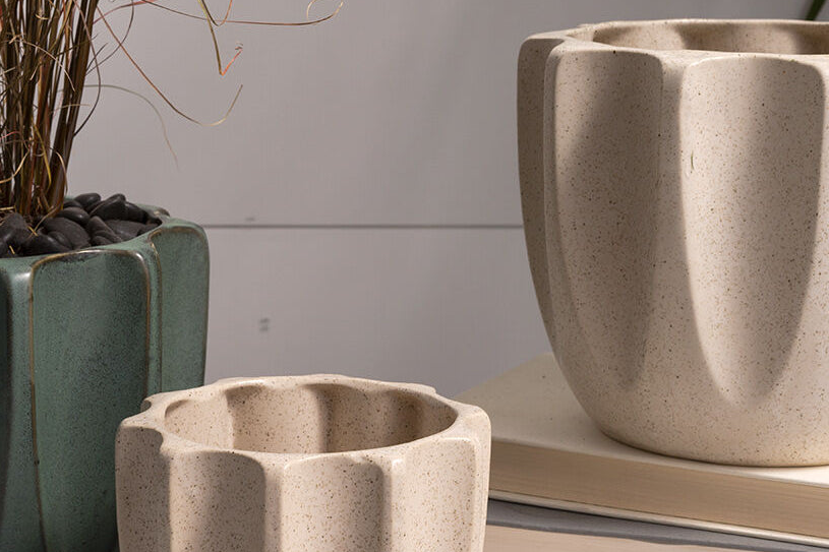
I'd like the distance from the camera to the fluted planter rim near (365, 386).
A: 147.7 cm
B: 80.1 cm
B
What is the longest measurement of the fluted planter rim near (365, 386)?
A: 7.8 cm
B: 3.2 cm
C: 12.3 cm
D: 5.0 cm
C
